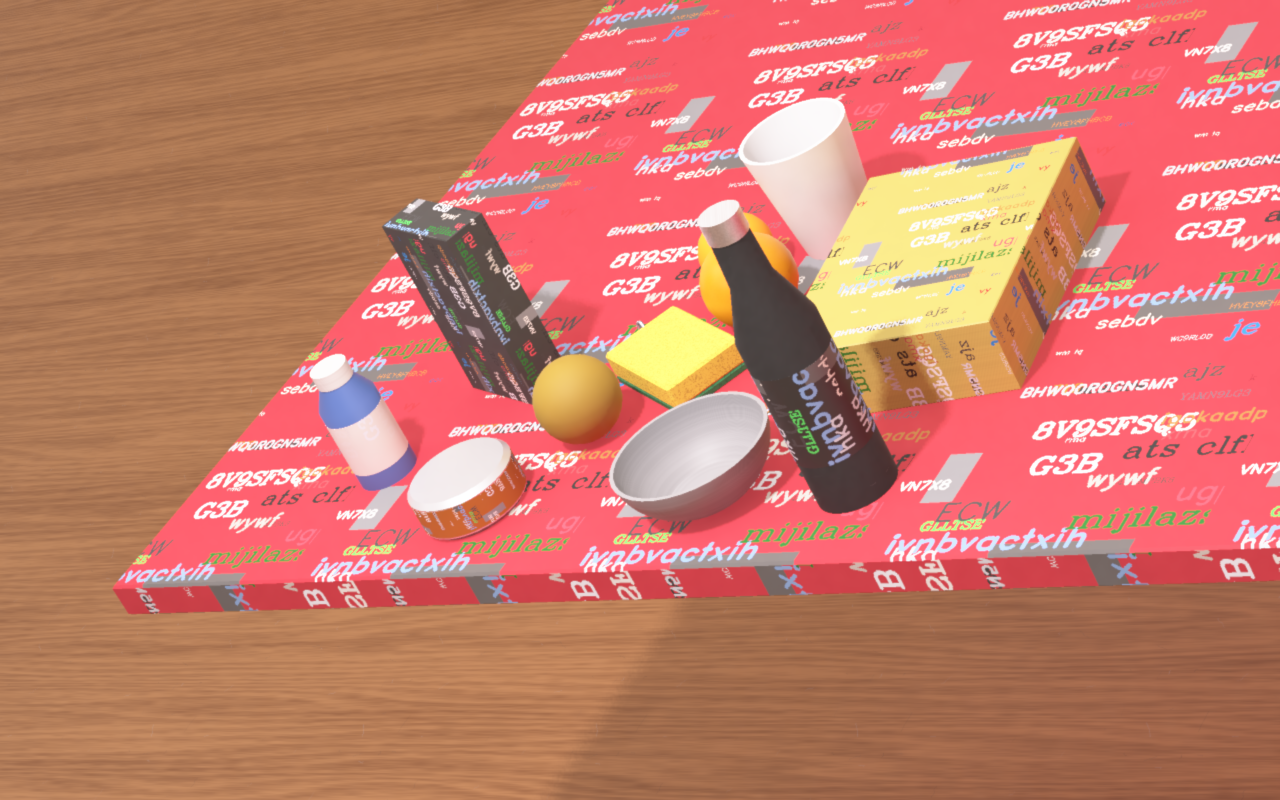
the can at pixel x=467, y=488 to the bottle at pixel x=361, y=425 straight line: 0.5 feet
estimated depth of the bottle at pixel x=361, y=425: 9.1 feet
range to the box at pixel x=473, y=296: 9.1 feet
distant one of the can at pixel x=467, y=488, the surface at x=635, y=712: the surface at x=635, y=712
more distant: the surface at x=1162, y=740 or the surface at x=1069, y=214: the surface at x=1162, y=740
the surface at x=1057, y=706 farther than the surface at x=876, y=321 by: 2.7 feet
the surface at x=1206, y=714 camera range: 10.7 feet
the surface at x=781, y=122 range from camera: 9.2 feet
